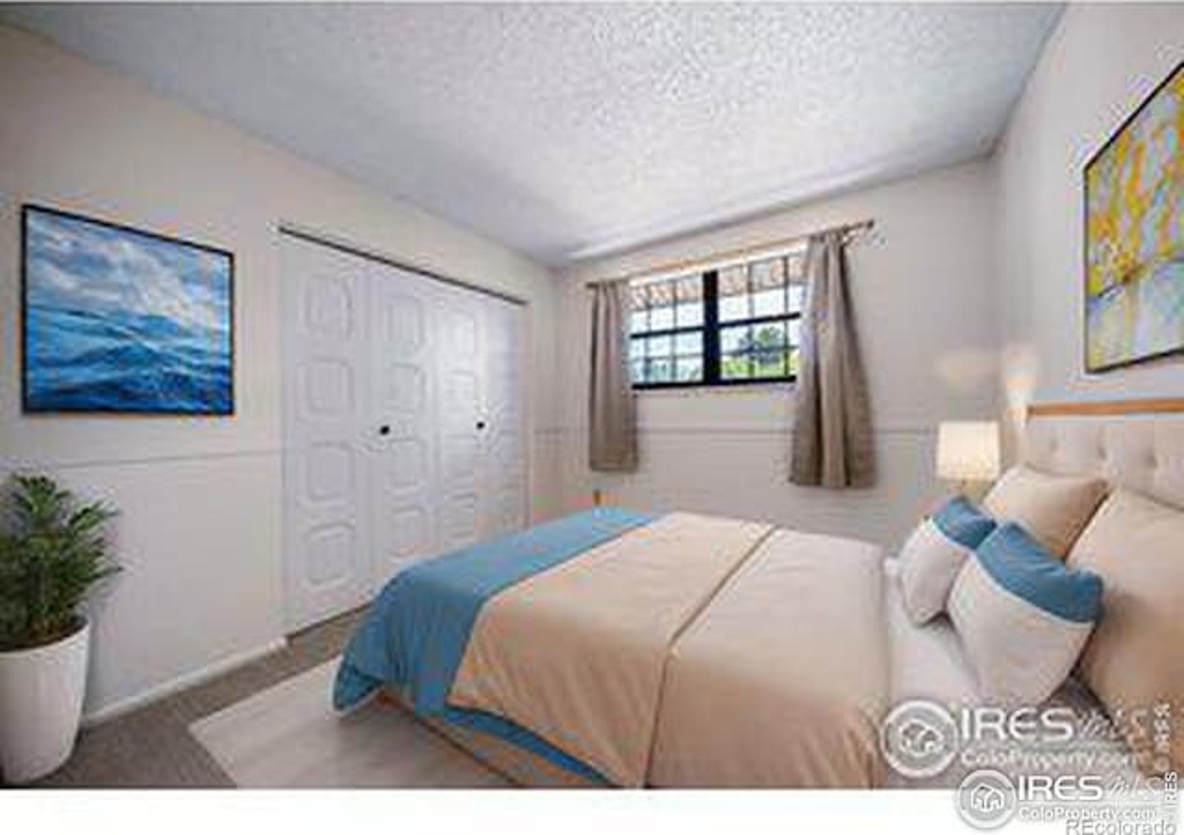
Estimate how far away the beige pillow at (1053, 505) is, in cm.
121.7
